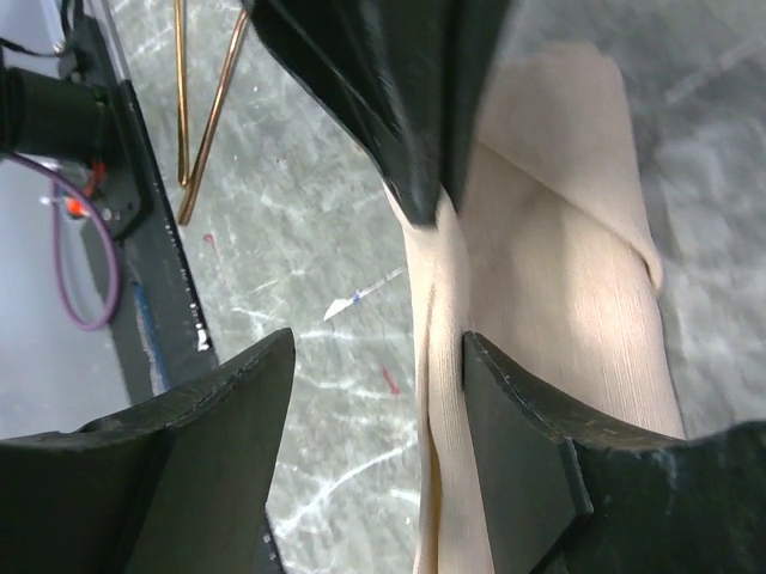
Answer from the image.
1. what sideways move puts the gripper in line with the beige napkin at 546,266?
Estimate: 6.4 centimetres right.
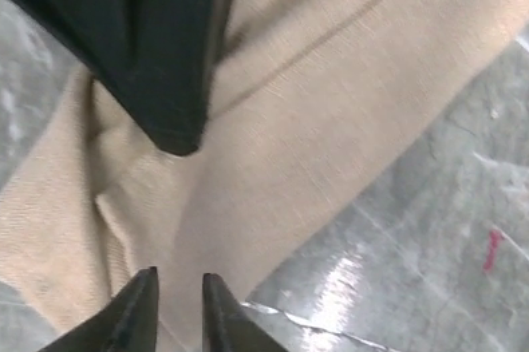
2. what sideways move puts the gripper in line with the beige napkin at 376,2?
Estimate: 6.1 centimetres right.
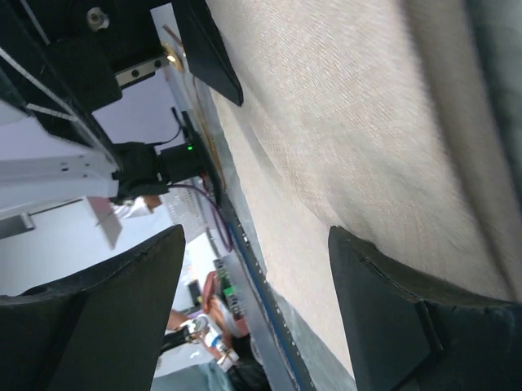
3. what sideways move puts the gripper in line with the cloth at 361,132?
Estimate: 3.7 centimetres right.
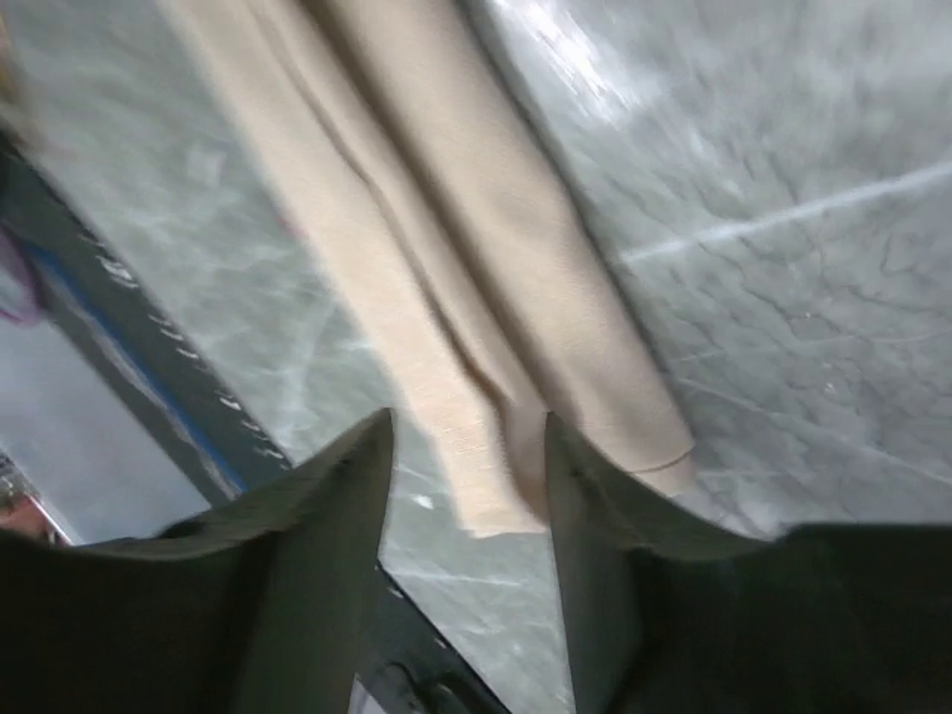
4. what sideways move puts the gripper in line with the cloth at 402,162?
Estimate: 2.2 centimetres left.
